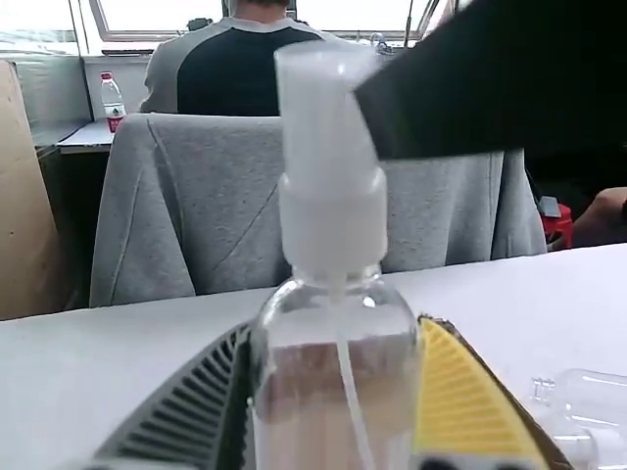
(1) Check which of point column 336, row 110 and point column 34, row 450 is farther from the camera.
Solution: point column 34, row 450
(2) Tell me the distance from the camera to point column 245, row 232.
Solution: 50.1 centimeters
(3) point column 532, row 392 further from lens than point column 503, row 92
Yes or no?
Solution: yes
(4) Using depth, how far is point column 34, row 450 from point column 210, row 208?
Solution: 26.9 centimeters
